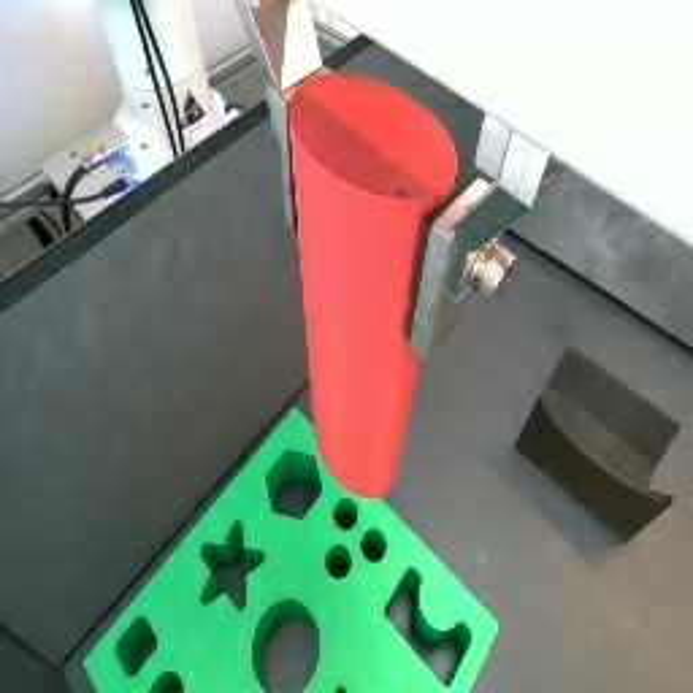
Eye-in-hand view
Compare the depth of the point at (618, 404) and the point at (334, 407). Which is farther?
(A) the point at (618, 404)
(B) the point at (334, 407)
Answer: (A) the point at (618, 404)
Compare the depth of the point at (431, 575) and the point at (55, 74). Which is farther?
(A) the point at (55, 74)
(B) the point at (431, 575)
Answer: (A) the point at (55, 74)
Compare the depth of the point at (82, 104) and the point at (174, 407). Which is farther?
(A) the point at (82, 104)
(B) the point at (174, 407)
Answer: (A) the point at (82, 104)
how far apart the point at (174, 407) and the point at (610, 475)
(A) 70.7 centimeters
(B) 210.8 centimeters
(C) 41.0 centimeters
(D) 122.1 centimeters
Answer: (C) 41.0 centimeters
